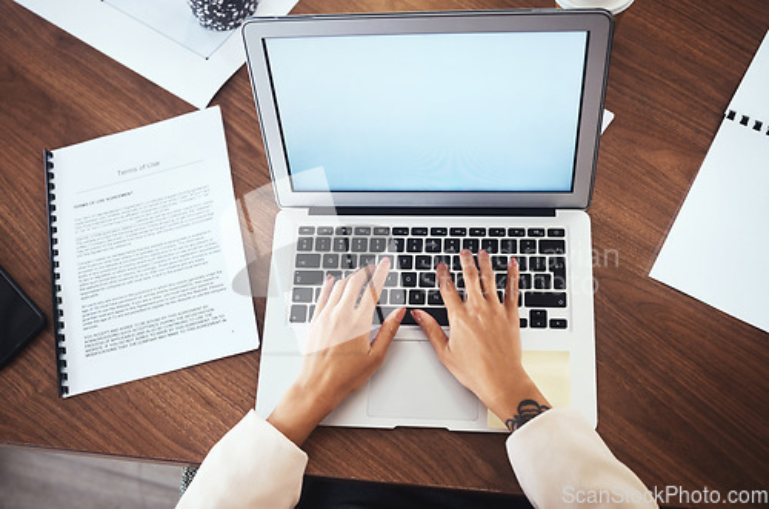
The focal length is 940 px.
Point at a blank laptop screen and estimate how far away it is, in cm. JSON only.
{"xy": [431, 109], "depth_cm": 87.6}
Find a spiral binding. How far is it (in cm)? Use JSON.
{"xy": [56, 280], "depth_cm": 98.3}
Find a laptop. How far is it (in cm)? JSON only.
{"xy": [434, 186], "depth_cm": 94.0}
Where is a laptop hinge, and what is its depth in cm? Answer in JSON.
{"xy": [439, 212], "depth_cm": 96.2}
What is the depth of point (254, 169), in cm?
101.1
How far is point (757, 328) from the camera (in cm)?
90.8
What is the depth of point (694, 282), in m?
0.927
